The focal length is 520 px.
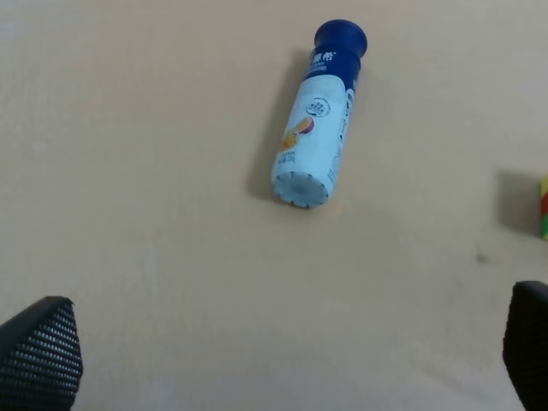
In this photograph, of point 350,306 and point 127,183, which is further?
point 127,183

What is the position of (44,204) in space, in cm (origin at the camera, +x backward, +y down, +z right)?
(-41.9, -0.2, -18.5)

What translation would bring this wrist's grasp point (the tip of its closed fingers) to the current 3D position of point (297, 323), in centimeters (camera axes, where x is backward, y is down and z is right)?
(-25.0, 5.5, 1.1)

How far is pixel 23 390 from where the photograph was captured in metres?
0.097

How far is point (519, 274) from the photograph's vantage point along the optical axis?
39.2 centimetres

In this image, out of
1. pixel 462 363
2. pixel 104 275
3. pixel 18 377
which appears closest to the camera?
pixel 18 377

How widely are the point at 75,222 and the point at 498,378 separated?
0.327 metres

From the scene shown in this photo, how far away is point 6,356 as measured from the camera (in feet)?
0.301

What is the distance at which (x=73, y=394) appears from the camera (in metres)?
0.118

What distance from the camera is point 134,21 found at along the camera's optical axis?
0.535 m

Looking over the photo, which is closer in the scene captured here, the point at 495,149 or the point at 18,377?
the point at 18,377

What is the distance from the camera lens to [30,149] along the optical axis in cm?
44.8

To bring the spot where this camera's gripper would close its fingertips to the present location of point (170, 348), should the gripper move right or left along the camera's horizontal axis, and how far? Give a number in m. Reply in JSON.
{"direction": "left", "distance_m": 0.076}

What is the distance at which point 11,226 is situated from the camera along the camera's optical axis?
408 millimetres

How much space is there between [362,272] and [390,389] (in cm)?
8.4

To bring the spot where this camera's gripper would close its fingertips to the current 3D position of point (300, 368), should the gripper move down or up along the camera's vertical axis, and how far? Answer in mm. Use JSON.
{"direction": "down", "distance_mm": 81}

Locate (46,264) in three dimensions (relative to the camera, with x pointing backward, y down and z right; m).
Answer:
(-0.392, 0.043, -0.171)

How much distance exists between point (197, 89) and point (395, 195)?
0.678 feet

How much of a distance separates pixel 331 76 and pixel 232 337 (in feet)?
0.726

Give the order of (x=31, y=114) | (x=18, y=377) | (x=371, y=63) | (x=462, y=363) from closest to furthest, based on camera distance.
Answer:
(x=18, y=377), (x=462, y=363), (x=31, y=114), (x=371, y=63)

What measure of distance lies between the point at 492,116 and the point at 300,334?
268 millimetres

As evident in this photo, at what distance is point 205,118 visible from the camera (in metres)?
0.469

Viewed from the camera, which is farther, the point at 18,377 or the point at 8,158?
the point at 8,158

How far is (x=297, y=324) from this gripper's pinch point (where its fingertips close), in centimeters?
25.5

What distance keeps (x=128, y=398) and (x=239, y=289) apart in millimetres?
102

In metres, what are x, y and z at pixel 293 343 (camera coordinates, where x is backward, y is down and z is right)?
(-0.362, 0.095, 0.012)

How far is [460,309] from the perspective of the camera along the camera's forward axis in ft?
1.235
